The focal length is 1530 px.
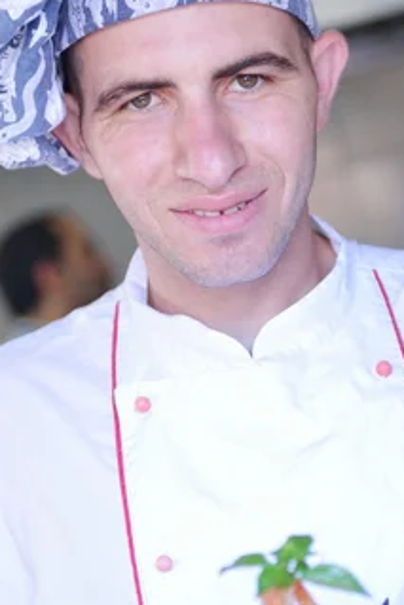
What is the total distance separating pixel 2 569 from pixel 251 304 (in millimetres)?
348

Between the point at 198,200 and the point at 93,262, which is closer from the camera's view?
the point at 198,200

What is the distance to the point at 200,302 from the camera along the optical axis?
1.47 m

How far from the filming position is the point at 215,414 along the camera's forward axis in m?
1.41

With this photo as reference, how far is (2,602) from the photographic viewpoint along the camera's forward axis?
144cm

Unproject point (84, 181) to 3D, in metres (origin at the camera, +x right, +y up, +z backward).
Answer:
(-0.33, 0.34, -4.36)

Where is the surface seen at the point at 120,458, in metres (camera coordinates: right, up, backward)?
(-0.08, -0.15, -1.43)

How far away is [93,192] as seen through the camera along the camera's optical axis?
4.40m

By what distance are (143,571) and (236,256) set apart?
30 cm

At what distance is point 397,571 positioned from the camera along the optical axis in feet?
4.37

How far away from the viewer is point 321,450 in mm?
1377

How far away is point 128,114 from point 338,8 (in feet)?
7.97

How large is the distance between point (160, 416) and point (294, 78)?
33 cm

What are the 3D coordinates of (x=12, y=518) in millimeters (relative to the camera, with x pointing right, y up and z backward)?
(-182, -207, -1455)

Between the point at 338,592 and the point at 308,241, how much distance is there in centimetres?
38

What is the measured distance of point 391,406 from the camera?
140 centimetres

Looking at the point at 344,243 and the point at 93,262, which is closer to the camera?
the point at 344,243

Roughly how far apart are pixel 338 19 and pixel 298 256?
7.89 feet

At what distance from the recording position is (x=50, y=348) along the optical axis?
1542 mm

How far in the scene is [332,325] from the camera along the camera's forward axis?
1447mm
